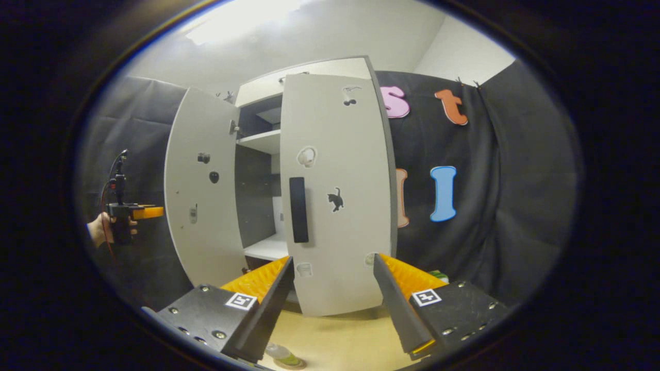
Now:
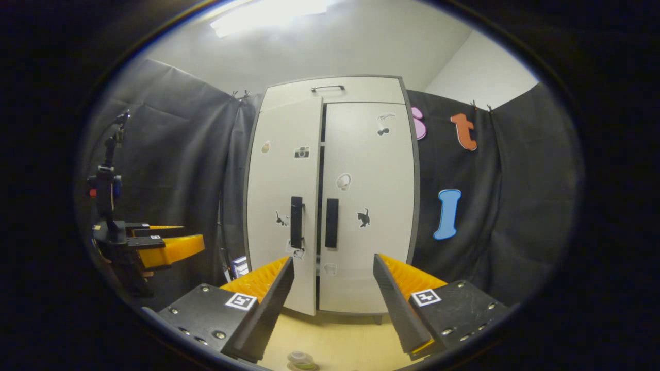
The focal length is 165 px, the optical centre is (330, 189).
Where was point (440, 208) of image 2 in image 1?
[434, 187]
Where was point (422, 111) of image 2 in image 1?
[403, 89]
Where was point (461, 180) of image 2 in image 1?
[454, 156]
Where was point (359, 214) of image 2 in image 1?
[329, 195]
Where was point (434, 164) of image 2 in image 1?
[422, 142]
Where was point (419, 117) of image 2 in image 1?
[400, 95]
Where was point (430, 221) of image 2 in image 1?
[425, 201]
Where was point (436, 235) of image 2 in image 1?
[433, 217]
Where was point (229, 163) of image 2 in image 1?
hidden
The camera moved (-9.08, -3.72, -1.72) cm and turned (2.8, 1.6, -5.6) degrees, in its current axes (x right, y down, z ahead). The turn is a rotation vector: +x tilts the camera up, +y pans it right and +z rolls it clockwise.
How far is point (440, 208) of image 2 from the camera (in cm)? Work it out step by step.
Match in image 1: (434, 187)
Lens distortion: too large to triangulate
Depth ≈ 73.9 cm
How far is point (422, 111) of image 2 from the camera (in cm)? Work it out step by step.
Match in image 1: (403, 89)
Lens distortion: too large to triangulate
Depth ≈ 75.5 cm
